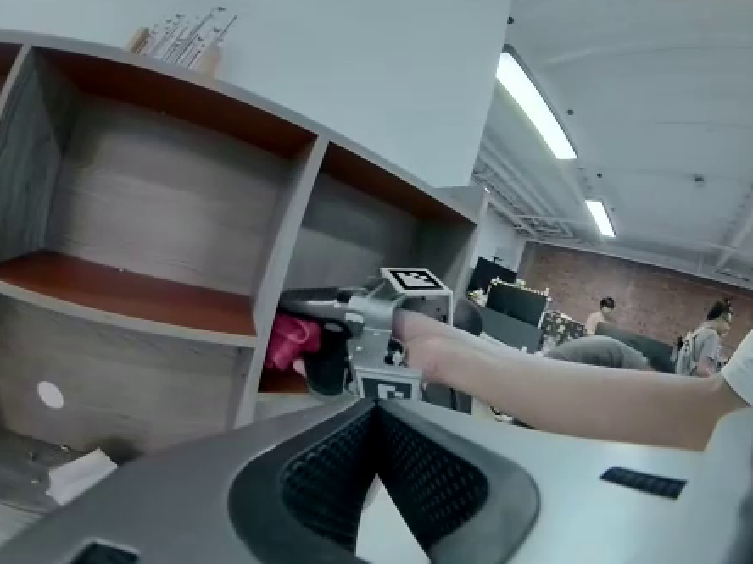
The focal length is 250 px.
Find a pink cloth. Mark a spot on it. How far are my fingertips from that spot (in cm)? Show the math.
Where the fingertips would meet: at (402, 389), depth: about 11.0 cm
Pink cloth: at (295, 337), depth: about 24.9 cm
Forward = object depth - fingertip depth = 24.9 - 11.0 = 13.9 cm
Right of the fingertips: about -9.9 cm
Down from the fingertips: about 1.4 cm
Total distance = sqrt(forward^2 + right^2 + down^2) = sqrt(13.9^2 + (-9.9)^2 + 1.4^2) = 17.1 cm
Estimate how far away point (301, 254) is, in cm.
36.9
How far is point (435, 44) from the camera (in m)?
0.409
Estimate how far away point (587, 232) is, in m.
4.014
